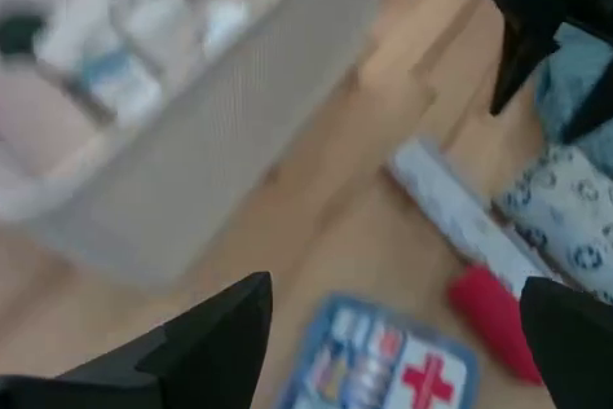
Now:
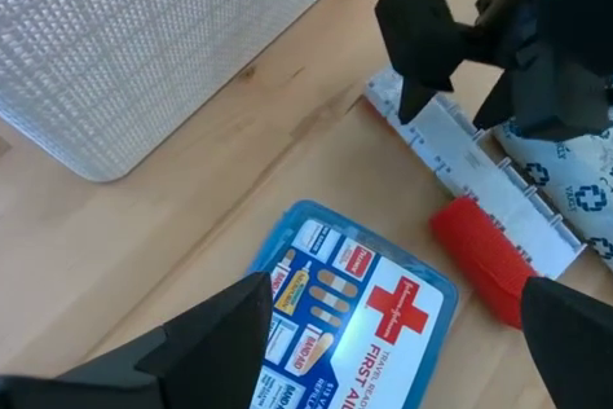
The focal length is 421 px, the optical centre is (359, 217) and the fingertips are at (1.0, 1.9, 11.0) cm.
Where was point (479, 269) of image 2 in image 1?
[495, 333]
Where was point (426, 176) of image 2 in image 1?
[439, 246]
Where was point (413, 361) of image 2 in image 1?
out of view
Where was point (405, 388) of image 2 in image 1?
out of view
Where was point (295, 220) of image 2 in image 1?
[328, 311]
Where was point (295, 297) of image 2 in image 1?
[337, 382]
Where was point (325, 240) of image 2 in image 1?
[357, 326]
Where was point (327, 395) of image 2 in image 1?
out of view
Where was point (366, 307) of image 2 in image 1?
[400, 385]
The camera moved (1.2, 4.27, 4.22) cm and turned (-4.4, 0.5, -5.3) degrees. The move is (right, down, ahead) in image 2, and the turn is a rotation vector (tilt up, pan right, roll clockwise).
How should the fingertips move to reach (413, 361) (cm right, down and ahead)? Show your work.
Same point in image 1: out of view, so can't triangulate
Depth by eye ≈ 27.2 cm
Right of the camera = (x - centre x) × depth / focal length = (413 - 359) × 27.2 / 421 = 3.5 cm
Down from the camera = (y - centre y) × depth / focal length = (361 - 217) × 27.2 / 421 = 9.3 cm
Offset = (right, down, depth) - fingertips = (3.5, 9.3, 27.2) - (1.0, 1.9, 11.0) = (2.5, 7.4, 16.2) cm
Would closing now pinch that exact spot? no
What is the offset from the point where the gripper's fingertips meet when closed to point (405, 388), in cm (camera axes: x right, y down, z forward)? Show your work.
Same point in image 1: out of view, so can't triangulate
Depth by eye ≈ 26.6 cm
Right of the camera = (x - centre x) × depth / focal length = (405 - 359) × 26.6 / 421 = 2.9 cm
Down from the camera = (y - centre y) × depth / focal length = (388 - 217) × 26.6 / 421 = 10.8 cm
Offset = (right, down, depth) - fingertips = (2.9, 10.8, 26.6) - (1.0, 1.9, 11.0) = (1.9, 8.9, 15.6) cm
Would closing now pinch that exact spot? no
